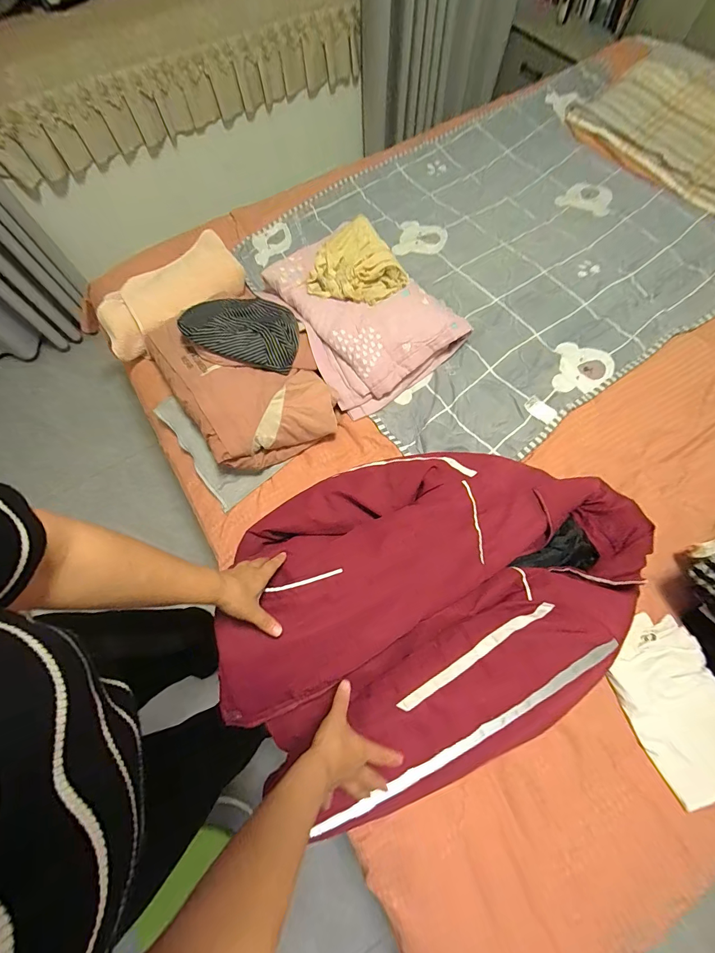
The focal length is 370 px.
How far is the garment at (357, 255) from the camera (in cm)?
87.5
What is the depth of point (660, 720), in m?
0.623
